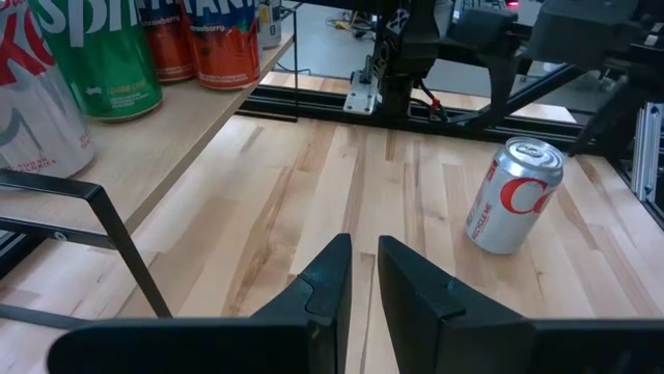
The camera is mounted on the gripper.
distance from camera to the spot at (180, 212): 41 cm
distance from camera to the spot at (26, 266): 34 cm
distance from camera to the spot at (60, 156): 21 cm
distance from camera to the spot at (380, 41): 49 cm
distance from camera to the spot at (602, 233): 42 cm
